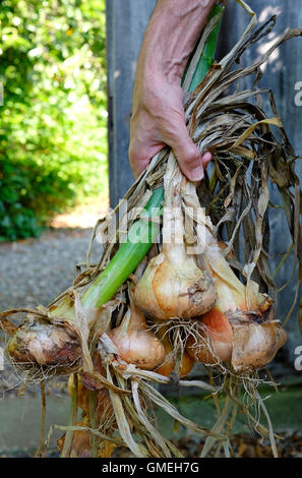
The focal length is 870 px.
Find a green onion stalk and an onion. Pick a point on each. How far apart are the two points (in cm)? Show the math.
Green onion stalk: pixel (151, 212), depth ≈ 96.0 cm
Onion: pixel (174, 266), depth ≈ 91.3 cm
Difference in the image plane ≈ 6.4 cm
Depth difference = 96.0 - 91.3 = 4.7 cm
Straight-line distance = √(difference in the image plane² + depth difference²) = √(6.4² + 4.7²) = 7.9 cm
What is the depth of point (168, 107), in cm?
94.7
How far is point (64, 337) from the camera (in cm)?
90.7
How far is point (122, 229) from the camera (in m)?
0.968
